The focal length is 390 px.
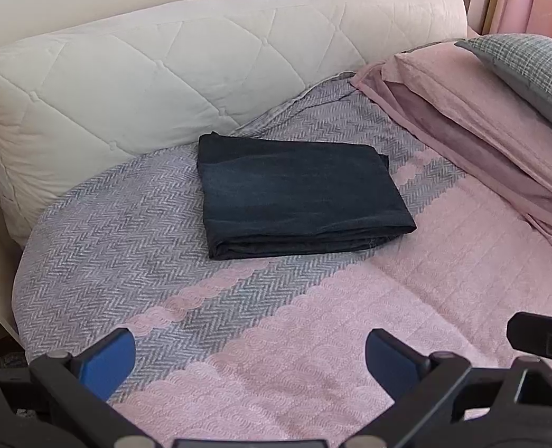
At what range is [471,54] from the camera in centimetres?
76.4

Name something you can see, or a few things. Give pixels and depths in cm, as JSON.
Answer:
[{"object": "bedspread", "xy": [447, 273], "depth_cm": 57.8}, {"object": "pants", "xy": [299, 196], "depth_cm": 61.8}, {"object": "cream headboard", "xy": [183, 62], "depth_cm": 65.1}]

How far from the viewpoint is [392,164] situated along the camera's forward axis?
0.736 metres

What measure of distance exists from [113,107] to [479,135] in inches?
27.31

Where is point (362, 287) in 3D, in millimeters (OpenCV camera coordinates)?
(124, 89, 549)

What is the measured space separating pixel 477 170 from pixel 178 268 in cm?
59.8

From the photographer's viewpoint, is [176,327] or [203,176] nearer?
[176,327]

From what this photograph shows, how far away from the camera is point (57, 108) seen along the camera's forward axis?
550 millimetres

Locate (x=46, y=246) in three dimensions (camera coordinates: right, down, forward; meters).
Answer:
(-0.360, 0.032, 0.547)

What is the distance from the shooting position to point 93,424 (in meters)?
0.062

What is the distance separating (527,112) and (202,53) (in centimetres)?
65.8

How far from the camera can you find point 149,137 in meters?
0.669

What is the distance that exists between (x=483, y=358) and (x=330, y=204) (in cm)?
33.0

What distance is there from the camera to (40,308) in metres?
0.481

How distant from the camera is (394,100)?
840 millimetres

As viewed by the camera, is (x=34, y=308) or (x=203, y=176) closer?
(x=34, y=308)

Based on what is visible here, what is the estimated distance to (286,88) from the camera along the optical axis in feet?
2.647

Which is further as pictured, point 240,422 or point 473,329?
point 473,329
